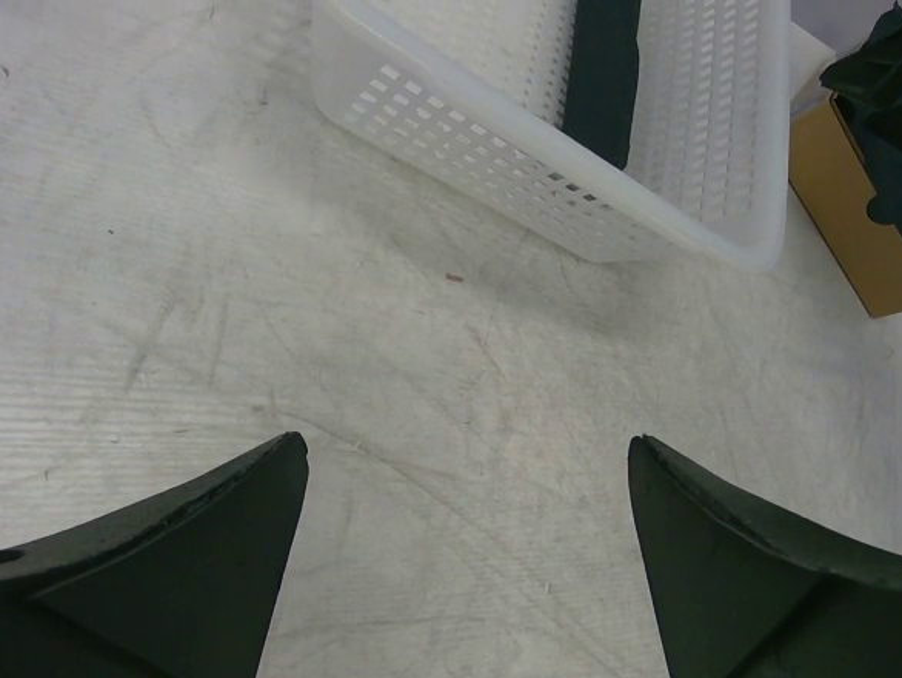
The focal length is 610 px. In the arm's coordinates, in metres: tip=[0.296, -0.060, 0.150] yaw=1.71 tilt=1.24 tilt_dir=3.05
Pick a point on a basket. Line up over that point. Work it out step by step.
Basket: pixel (453, 83)
Spot straight below the gripper: (307, 488)
Gap right in the picture: about 0.008 m
Gap up in the picture: about 0.135 m
Picture right, in the arm's axes = (cos(yaw), sin(yaw)) = (cos(1.71), sin(1.71)) = (-0.139, 0.990)
Picture up, in the arm's axes = (-sin(yaw), cos(yaw)) = (-0.990, -0.139)
Move = gap right * picture right + gap up * picture up = 0.008 * (-0.139, 0.990) + 0.135 * (-0.990, -0.139) = (-0.135, -0.011) m
New position = tip + move = (0.296, -0.060) + (-0.135, -0.011) = (0.161, -0.071) m
Length of the move = sqrt((-0.135)^2 + (-0.011)^2) = 0.135 m
Lined up before moving (within 0.02 m)? 0.135 >= 0.02, so no
